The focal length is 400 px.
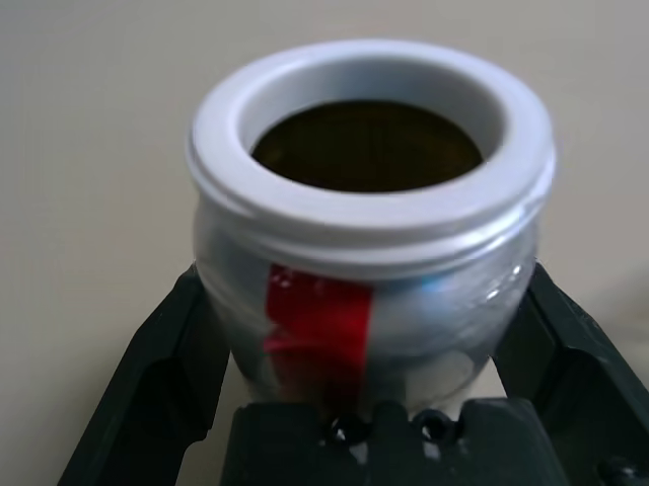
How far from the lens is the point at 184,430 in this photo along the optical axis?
84 millimetres

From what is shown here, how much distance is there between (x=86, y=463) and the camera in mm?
61

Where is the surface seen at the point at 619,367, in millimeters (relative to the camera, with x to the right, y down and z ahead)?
(52, 22, 71)

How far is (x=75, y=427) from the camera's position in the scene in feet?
0.43

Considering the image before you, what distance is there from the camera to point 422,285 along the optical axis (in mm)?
70

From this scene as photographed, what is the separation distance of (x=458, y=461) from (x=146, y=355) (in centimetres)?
5.9

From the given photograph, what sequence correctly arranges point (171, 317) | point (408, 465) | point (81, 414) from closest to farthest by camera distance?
point (408, 465) → point (171, 317) → point (81, 414)

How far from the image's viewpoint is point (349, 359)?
2.79 inches

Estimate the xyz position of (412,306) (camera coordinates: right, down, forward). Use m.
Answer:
(0.015, 0.011, 0.069)

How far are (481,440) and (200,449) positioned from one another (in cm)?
10.0

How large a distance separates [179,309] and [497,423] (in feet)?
0.22

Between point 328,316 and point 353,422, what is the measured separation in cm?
1.7

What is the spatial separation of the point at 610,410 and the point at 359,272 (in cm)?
5.0

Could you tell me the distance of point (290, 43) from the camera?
341 mm

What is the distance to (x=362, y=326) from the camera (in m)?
0.07

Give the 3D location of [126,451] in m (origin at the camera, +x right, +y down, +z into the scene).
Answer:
(-0.034, 0.035, 0.066)

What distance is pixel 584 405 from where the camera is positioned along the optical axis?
7.5cm

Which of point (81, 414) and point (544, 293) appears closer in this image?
point (544, 293)

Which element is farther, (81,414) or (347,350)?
(81,414)

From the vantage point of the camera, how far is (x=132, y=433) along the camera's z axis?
0.226ft

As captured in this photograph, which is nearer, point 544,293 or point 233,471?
point 233,471

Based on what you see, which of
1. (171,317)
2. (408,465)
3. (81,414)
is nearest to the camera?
(408,465)
